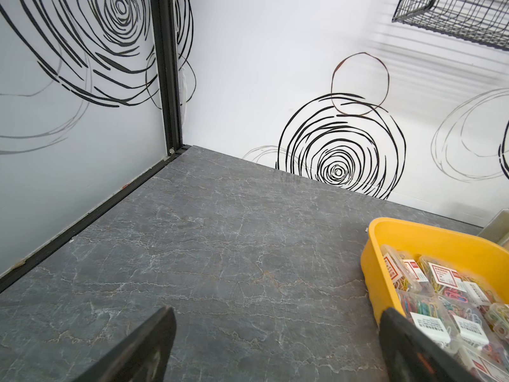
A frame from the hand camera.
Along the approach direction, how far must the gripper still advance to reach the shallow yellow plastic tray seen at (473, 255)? 8.2 in
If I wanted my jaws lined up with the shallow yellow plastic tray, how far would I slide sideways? right 12.7 in
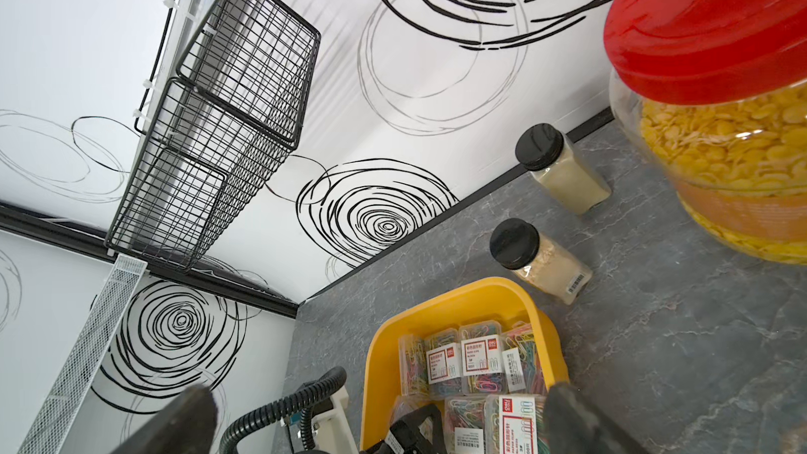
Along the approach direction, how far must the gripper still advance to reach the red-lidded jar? 3.6 in
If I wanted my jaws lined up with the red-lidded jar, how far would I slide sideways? right 5.7 in
